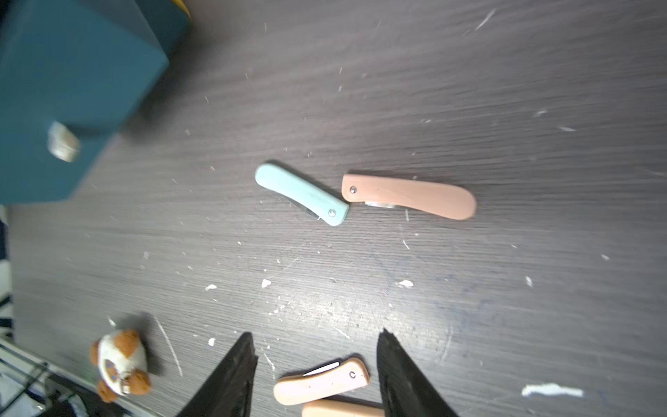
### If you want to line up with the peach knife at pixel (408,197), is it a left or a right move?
right

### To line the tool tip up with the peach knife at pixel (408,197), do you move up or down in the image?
up

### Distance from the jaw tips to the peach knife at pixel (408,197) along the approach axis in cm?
10.3

